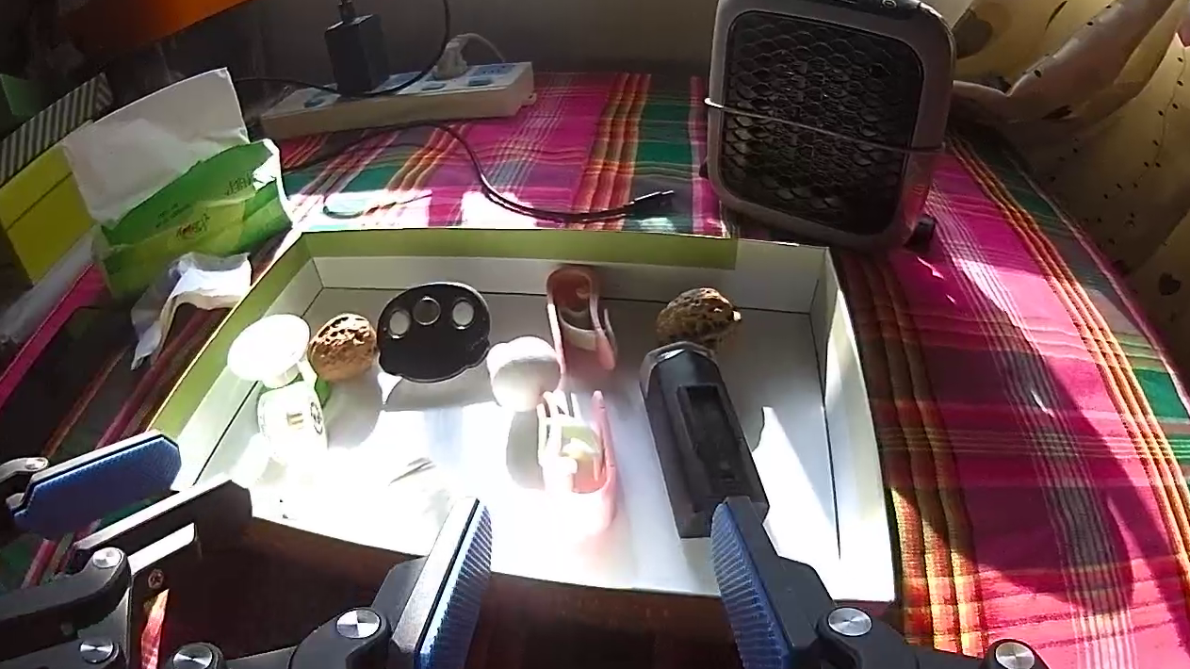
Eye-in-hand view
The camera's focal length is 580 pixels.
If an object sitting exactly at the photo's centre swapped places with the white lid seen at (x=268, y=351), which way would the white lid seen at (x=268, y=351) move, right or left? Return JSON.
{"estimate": "right"}
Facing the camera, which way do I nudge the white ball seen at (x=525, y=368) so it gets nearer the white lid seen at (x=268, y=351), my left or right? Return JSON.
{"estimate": "right"}
